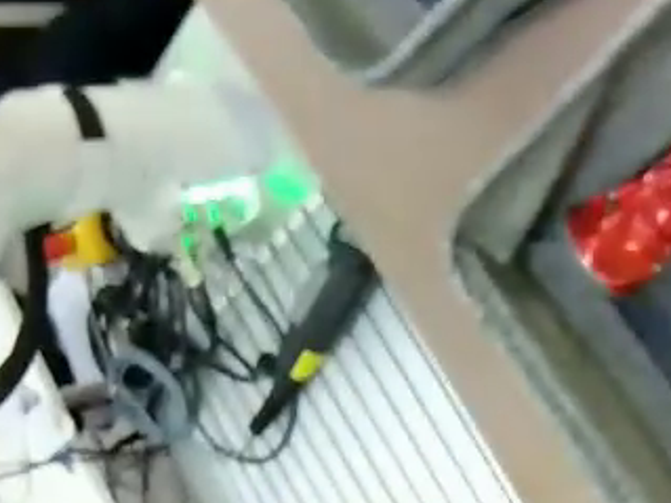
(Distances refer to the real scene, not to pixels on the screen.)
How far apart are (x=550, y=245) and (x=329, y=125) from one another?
178 millimetres

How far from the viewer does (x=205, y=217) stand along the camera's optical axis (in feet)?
2.417

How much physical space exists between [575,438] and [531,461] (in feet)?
0.358

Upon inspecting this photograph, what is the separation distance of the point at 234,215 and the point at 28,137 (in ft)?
0.772

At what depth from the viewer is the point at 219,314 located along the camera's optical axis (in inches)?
31.95

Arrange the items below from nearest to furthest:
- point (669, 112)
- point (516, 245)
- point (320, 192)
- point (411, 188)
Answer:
point (669, 112)
point (516, 245)
point (411, 188)
point (320, 192)

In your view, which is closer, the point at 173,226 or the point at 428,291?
the point at 428,291

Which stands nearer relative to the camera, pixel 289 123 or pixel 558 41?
pixel 558 41

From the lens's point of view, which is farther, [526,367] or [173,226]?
[173,226]

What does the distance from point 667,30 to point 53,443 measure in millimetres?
852

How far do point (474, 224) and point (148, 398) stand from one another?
665 millimetres

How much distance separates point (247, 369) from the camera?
0.795 meters

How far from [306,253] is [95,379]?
1.403 feet

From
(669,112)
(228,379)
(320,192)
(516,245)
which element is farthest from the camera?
(228,379)

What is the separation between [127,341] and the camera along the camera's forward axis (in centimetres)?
90.4

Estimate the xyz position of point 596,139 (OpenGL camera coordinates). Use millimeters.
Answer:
(128, 57, -364)

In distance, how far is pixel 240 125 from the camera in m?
0.727

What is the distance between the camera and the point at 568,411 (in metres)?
0.347

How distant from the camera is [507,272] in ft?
1.299

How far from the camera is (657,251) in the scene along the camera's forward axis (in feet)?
1.097

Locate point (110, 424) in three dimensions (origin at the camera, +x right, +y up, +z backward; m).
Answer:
(-0.296, -0.224, -0.967)

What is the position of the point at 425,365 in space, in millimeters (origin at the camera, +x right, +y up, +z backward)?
(79, -97, -663)

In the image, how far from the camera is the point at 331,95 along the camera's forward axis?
19.88 inches
